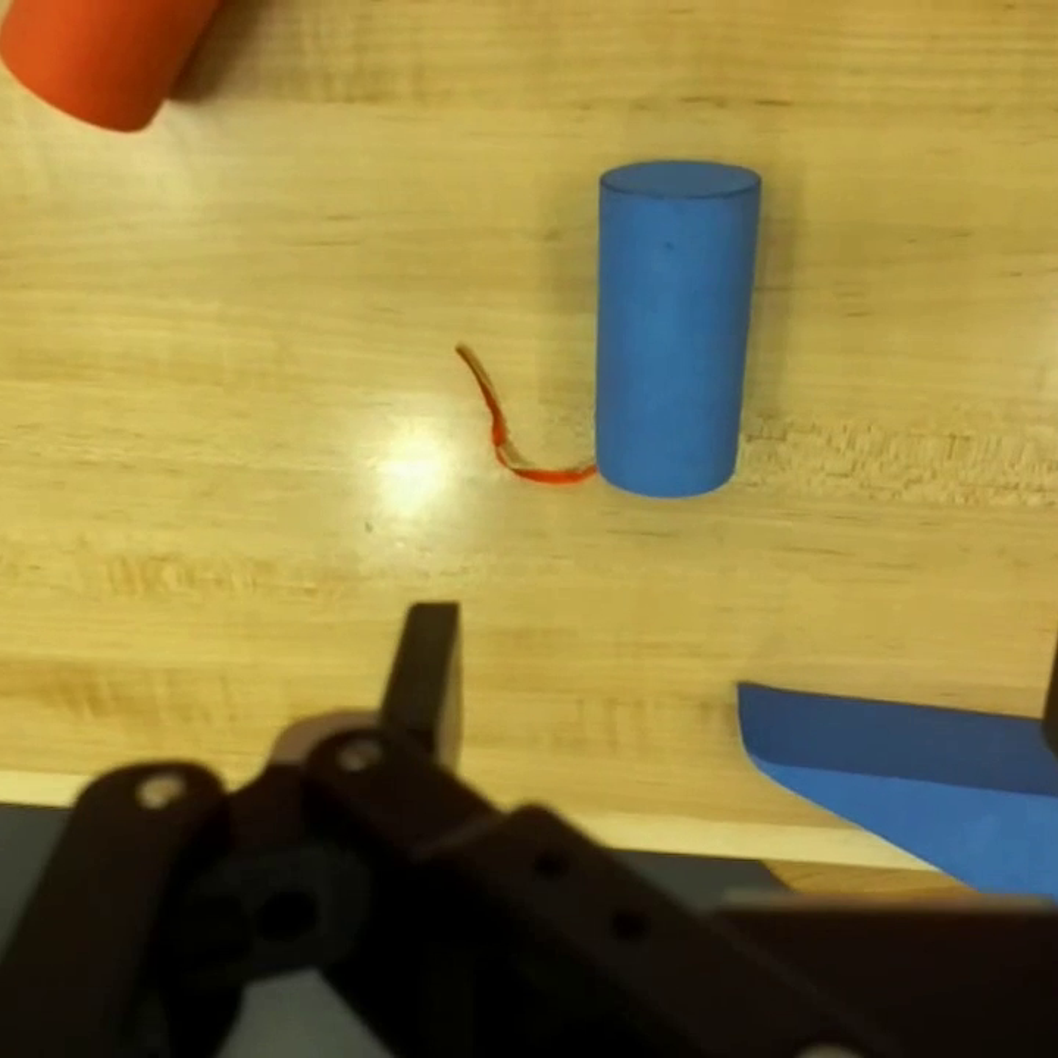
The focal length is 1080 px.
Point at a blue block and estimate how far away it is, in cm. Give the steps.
Position in the image: (679, 207)
Edge pixels: (598, 327), (748, 331)
Apparent span = sqrt((748 - 598)**2 + (331 - 327)**2) = 150 px
Actual span ~ 3.7 cm
Depth = focal length * actual span / apparent span = 1080 * 3.7 / 150 = 26.6 cm
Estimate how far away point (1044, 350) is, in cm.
29.4
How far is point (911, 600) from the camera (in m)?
0.337
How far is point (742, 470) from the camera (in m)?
0.321
